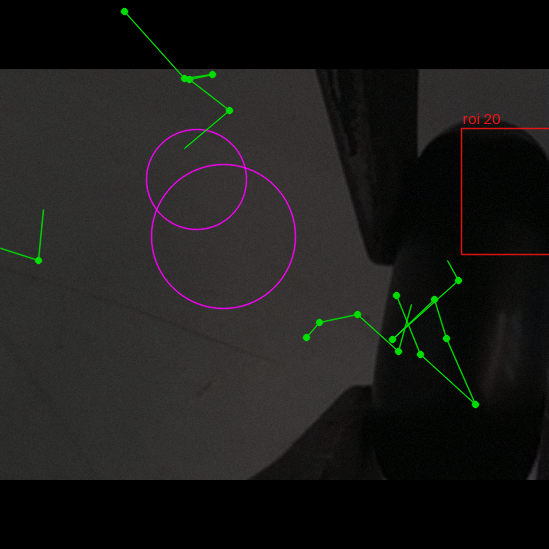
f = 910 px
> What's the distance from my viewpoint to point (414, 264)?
I'd estimate 0.133 meters.
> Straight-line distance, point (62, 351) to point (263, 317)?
Somewhere around 0.065 meters.
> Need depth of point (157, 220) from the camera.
Its depth is about 0.341 meters.
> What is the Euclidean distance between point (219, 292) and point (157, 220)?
The distance is about 0.037 meters.
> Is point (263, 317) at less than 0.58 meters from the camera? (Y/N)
Y
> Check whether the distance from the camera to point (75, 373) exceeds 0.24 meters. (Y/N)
Y
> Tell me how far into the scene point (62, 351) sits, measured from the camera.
Depth: 0.305 meters.
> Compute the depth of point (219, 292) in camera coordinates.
Somewhere near 0.327 meters.
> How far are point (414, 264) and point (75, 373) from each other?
Close to 0.189 meters.
